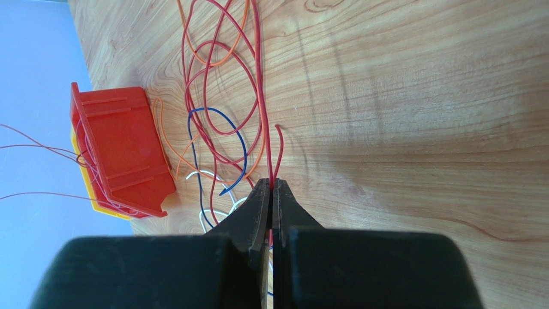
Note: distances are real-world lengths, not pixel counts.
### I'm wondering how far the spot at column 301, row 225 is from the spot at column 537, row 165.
Straight line: 7.8 centimeters.

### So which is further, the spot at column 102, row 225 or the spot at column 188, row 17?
The spot at column 102, row 225 is further away.

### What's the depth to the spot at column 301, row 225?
It's about 8.4 centimeters away.

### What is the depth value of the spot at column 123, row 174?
Estimated at 31.7 centimeters.

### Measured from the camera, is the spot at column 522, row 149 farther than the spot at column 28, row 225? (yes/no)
No

